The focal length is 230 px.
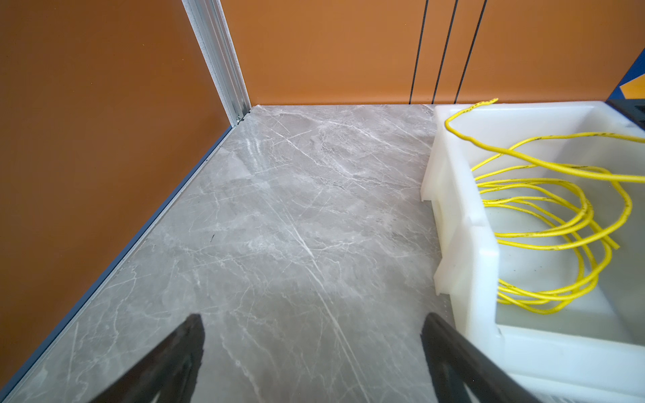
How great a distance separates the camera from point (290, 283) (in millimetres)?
193

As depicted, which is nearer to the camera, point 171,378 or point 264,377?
point 171,378

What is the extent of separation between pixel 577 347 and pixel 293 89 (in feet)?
1.518

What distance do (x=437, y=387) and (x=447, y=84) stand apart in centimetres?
41.8

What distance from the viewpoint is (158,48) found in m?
0.311

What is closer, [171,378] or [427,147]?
[171,378]

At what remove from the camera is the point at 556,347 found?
0.109m

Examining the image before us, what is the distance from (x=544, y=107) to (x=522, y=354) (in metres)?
0.175

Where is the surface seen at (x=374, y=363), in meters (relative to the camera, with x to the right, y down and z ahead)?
(0.039, 0.102, 0.149)

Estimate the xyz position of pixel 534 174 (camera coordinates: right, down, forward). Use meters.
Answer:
(0.202, -0.020, 0.206)

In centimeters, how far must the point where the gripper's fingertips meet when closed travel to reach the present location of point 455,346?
5.3

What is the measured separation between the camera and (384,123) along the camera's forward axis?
0.343 m

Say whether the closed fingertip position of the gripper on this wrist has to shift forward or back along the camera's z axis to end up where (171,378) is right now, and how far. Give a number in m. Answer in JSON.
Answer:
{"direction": "back", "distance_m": 0.022}

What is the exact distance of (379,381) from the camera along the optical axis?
142mm

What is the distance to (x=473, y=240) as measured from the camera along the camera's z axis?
114mm

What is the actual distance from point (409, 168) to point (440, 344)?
20.9 cm

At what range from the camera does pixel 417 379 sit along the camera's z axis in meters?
0.141

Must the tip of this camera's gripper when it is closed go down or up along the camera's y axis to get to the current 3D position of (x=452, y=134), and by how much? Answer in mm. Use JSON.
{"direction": "up", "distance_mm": 96}

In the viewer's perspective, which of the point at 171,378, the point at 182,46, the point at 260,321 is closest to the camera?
the point at 171,378

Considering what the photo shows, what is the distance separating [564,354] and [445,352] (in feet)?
0.253

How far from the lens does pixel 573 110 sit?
0.577 ft

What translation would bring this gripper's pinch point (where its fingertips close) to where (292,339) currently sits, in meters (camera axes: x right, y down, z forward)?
(-0.015, 0.045, 0.071)

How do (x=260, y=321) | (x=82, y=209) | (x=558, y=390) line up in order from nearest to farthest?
(x=558, y=390)
(x=260, y=321)
(x=82, y=209)

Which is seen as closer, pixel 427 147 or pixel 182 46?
pixel 427 147

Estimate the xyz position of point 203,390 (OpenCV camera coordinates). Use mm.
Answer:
(-74, 121, 151)

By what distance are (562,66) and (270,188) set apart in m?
0.450

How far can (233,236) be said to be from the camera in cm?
23.5
